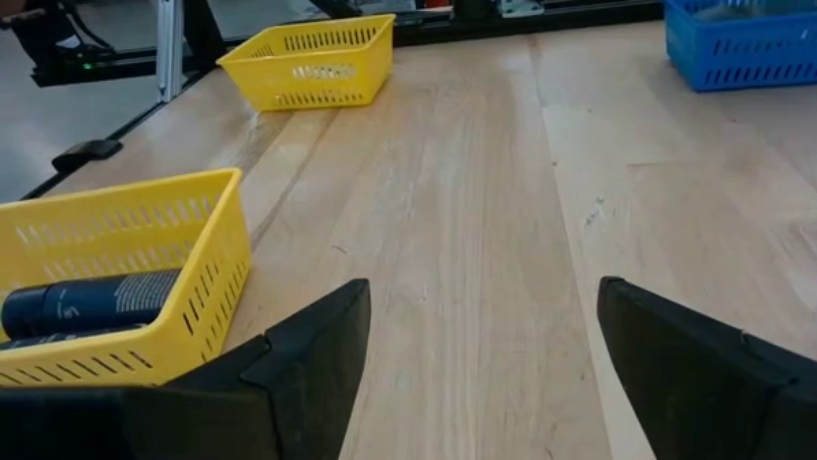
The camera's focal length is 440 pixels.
The Euclidean distance from the gripper fingertips to the bottle located at [69, 307] is 215 millimeters.
Horizontally, the blue tray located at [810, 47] is offset from the gripper to the right.
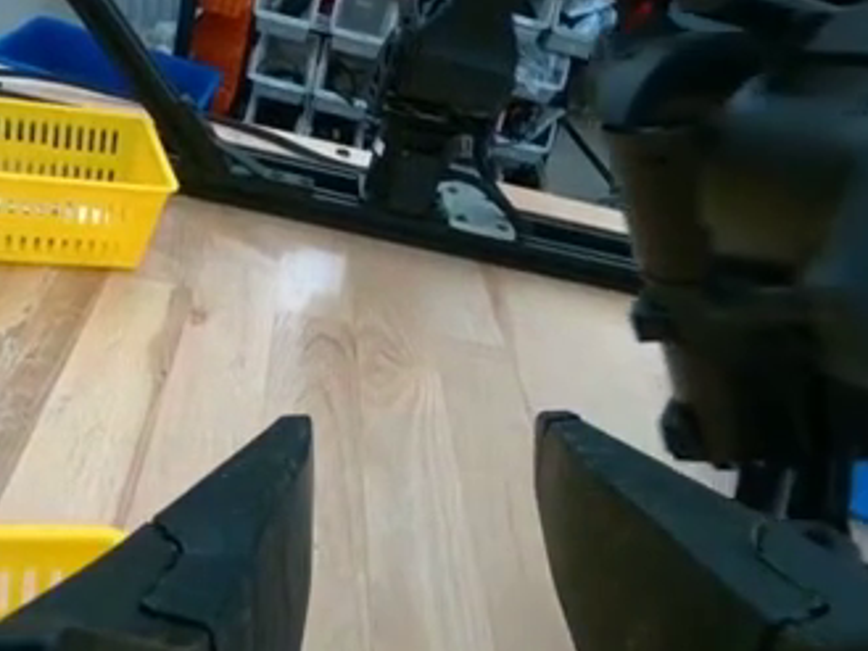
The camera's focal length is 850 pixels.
The Euclidean distance from the gripper fingertips to the yellow tray located at [14, 180] is 368 millimeters.
